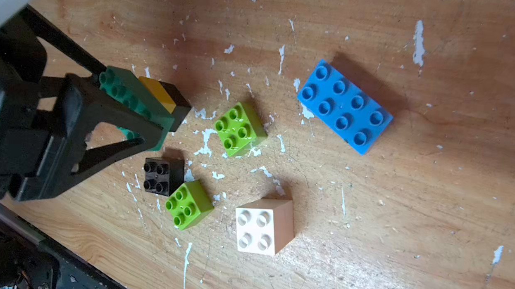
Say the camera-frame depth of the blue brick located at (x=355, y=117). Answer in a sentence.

The distance from the camera to the blue brick located at (x=355, y=117) is 19.0cm.

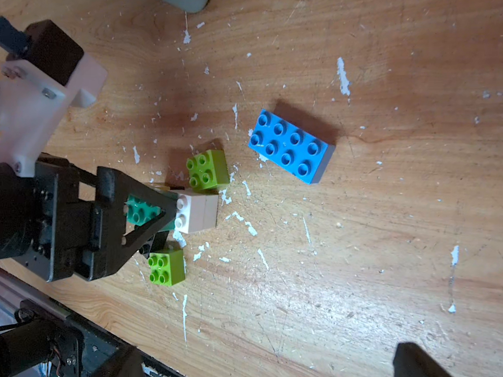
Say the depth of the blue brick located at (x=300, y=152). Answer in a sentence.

The distance from the camera to the blue brick located at (x=300, y=152) is 22.1cm.

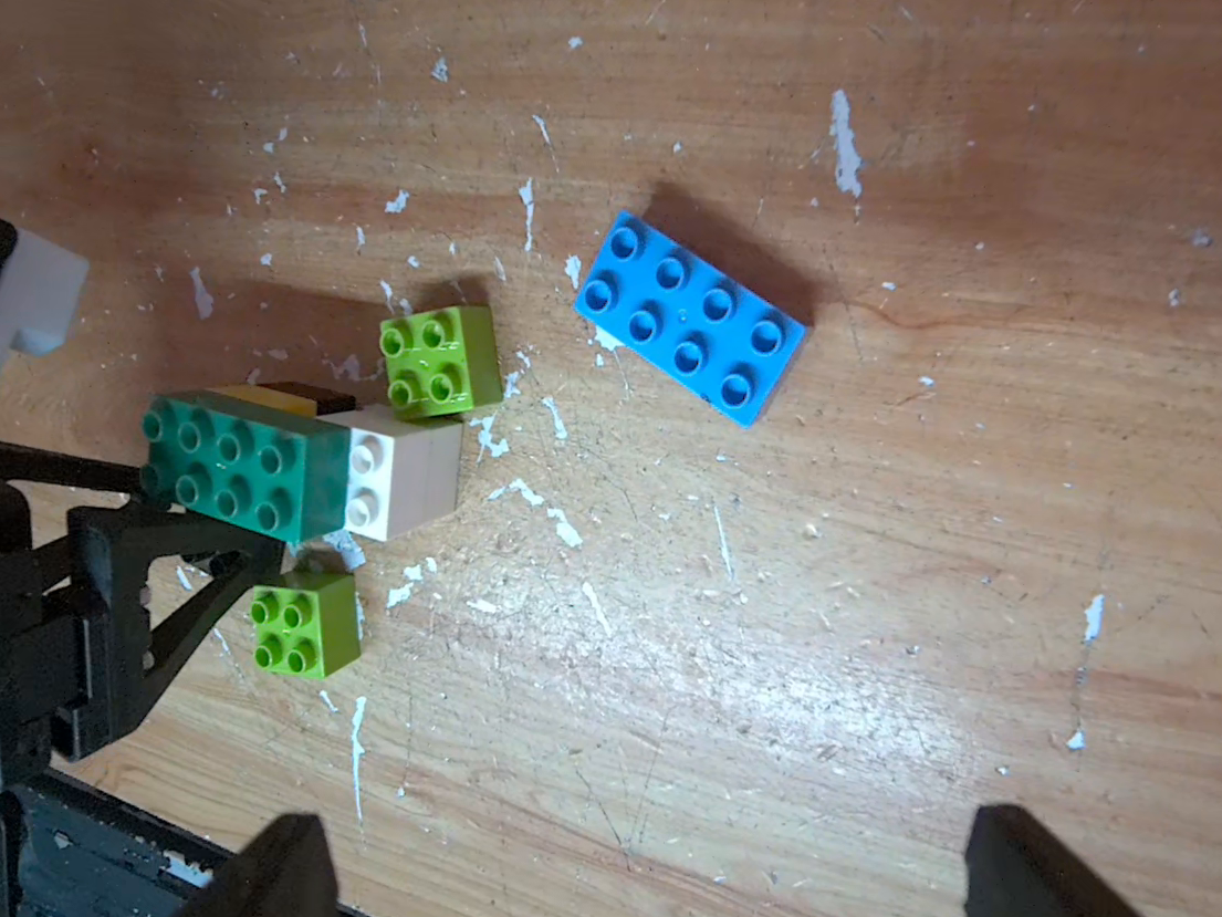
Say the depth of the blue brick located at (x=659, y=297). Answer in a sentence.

The distance from the camera to the blue brick located at (x=659, y=297) is 21.5cm.

